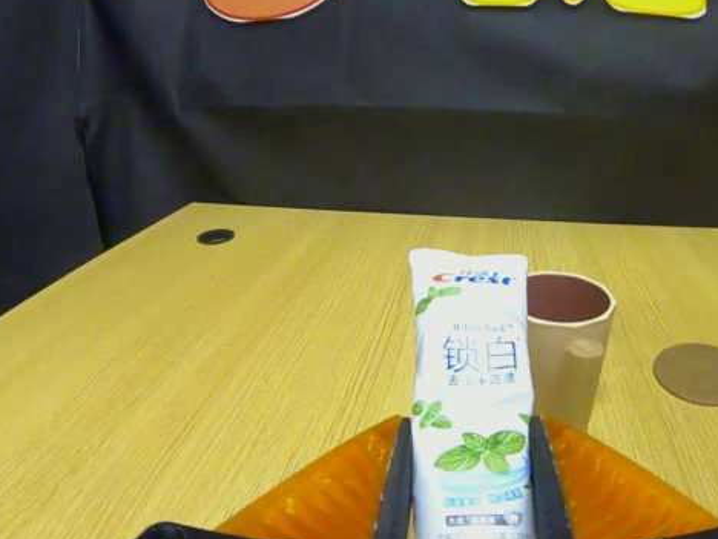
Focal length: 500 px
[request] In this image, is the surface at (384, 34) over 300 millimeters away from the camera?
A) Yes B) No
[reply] A)
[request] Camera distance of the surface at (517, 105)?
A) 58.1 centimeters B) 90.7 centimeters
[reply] A)
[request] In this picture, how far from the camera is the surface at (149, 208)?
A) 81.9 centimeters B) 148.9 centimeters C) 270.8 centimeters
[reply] A)
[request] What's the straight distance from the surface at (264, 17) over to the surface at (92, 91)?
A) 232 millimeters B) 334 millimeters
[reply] B)
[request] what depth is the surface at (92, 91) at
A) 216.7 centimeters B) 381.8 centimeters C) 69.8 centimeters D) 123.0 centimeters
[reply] C)
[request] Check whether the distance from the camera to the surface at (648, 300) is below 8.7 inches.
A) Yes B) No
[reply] B)
